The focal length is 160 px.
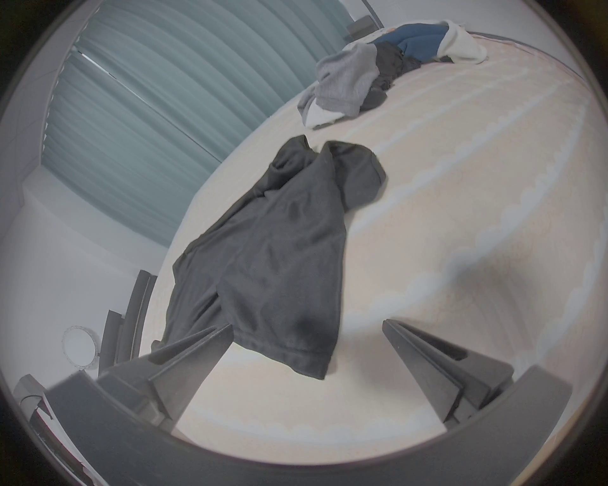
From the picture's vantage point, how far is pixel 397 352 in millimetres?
70

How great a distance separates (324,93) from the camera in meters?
0.218

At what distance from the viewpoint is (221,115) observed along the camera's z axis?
1.063 m

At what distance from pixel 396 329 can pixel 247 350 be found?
0.146 metres

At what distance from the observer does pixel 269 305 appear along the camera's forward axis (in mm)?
145

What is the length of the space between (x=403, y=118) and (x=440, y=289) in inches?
8.76

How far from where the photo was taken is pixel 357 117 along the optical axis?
232 mm

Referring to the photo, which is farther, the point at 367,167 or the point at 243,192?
the point at 243,192

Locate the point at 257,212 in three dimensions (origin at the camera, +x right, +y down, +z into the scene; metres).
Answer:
(-0.074, -0.051, 0.262)

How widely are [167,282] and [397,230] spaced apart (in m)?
0.732

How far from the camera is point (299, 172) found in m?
0.183

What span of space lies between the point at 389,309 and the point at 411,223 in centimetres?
6.6

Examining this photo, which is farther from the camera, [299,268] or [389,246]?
[299,268]

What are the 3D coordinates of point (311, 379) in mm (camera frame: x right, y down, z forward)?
(6, 101, 100)

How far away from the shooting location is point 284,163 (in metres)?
0.199

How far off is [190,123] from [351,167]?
5.362 ft

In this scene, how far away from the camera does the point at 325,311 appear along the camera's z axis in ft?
0.385

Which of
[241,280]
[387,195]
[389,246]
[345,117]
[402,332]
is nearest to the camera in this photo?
[402,332]

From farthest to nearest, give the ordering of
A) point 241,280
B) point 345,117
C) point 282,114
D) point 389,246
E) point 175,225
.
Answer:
point 175,225, point 282,114, point 345,117, point 241,280, point 389,246

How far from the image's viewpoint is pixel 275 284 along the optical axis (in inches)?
6.03

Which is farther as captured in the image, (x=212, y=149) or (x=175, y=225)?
(x=175, y=225)

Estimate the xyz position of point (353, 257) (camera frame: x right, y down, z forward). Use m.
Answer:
(0.040, 0.011, 0.129)

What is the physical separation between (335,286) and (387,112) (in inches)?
10.46
